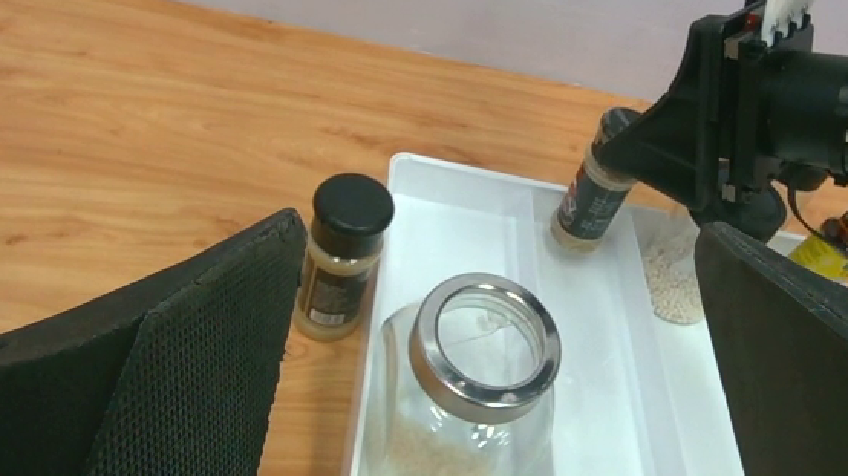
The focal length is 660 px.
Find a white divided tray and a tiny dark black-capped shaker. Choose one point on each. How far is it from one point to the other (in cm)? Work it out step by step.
White divided tray: pixel (643, 444), depth ≈ 40.3 cm
Tiny dark black-capped shaker: pixel (599, 187), depth ≈ 42.3 cm
Difference across the image ≈ 15.8 cm
Depth difference = 42.3 - 40.3 = 2.0 cm
Straight-line distance = √(difference across the image² + depth difference²) = √(15.8² + 2.0²) = 15.9 cm
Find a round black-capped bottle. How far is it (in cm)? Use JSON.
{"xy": [351, 199], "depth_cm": 33.4}
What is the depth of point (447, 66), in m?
0.629
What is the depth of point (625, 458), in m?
0.392
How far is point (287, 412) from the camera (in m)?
0.350
